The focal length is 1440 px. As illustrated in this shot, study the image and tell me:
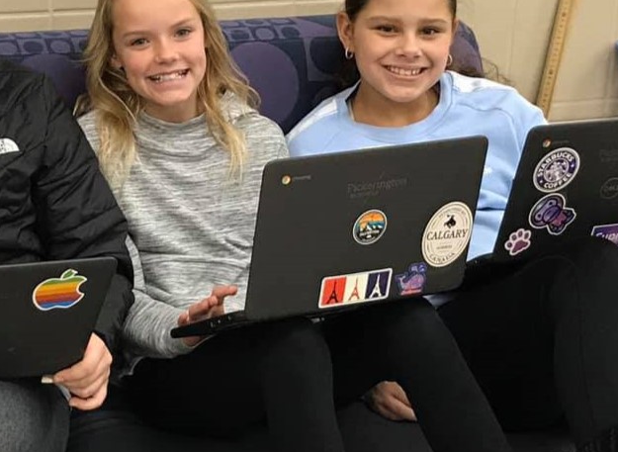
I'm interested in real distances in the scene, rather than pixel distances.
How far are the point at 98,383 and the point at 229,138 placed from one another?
447mm

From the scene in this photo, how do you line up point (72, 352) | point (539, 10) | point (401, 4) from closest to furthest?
point (72, 352)
point (401, 4)
point (539, 10)

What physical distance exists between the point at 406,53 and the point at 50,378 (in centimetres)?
71

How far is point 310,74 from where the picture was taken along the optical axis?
2250mm

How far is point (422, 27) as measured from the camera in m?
2.10

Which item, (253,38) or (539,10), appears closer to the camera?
(253,38)

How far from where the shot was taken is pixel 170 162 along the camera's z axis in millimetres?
2030

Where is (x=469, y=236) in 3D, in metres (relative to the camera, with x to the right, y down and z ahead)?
(0.20, 0.01, 1.80)

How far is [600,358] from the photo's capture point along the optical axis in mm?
1827

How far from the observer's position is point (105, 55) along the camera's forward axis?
204cm

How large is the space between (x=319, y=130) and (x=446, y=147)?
46 centimetres

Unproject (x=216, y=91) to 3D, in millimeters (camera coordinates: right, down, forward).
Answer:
(-134, -194, 2077)

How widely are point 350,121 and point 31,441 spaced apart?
0.72 m

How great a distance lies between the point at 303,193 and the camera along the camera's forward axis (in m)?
1.64

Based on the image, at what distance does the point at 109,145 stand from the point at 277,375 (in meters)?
0.44

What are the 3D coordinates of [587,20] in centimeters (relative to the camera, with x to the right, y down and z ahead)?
(51, -38, 269)

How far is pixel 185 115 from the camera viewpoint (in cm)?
205

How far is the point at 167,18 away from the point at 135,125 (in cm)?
16

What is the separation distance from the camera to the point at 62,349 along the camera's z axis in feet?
5.50

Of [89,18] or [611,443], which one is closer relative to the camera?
[611,443]

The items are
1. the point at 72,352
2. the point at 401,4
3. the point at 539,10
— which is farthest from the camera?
the point at 539,10

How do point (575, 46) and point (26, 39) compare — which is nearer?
point (26, 39)

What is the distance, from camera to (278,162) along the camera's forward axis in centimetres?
160
